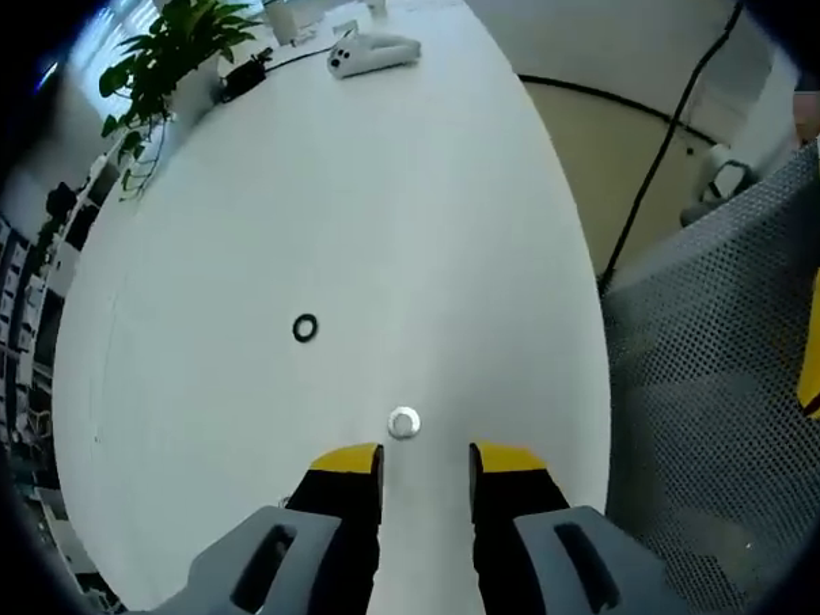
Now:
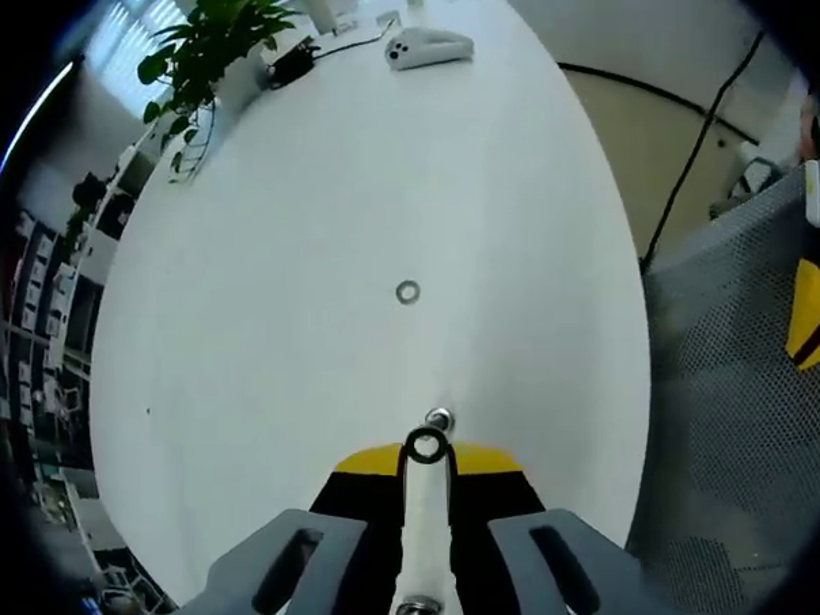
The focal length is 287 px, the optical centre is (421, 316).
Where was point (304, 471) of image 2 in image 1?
[219, 516]
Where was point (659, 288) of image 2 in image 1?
[619, 307]
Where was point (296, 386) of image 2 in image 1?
[204, 427]
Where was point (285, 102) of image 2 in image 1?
[229, 115]
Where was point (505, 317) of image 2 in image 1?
[416, 358]
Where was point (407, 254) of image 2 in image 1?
[309, 282]
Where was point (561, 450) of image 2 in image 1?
hidden
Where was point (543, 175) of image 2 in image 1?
[477, 180]
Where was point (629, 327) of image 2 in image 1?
[582, 365]
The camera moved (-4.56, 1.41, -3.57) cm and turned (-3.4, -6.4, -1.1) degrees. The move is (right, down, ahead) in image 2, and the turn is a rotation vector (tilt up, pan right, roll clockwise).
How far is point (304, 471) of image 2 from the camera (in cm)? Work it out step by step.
In image 1: (219, 516)
Lens distortion: too large to triangulate
Estimated depth ≈ 20.1 cm
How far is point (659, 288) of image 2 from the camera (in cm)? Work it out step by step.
In image 1: (619, 307)
Lens distortion: too large to triangulate
Estimated depth ≈ 17.6 cm
